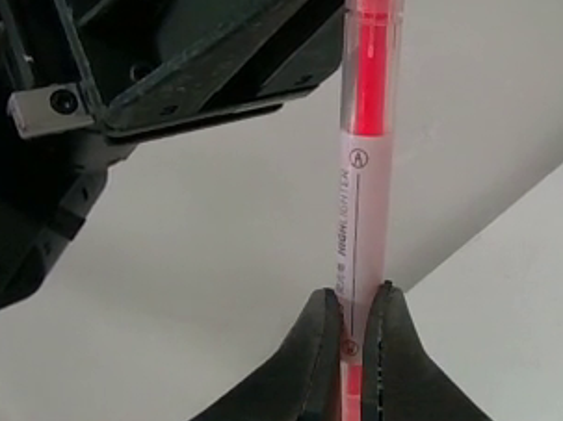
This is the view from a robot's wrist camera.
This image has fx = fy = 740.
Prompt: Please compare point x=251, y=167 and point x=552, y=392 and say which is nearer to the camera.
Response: Point x=552, y=392

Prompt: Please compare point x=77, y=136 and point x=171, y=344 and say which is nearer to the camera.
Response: Point x=77, y=136

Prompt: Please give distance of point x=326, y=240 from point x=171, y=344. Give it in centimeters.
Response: 19.6 cm

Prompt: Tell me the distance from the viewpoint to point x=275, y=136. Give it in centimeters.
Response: 72.6 cm

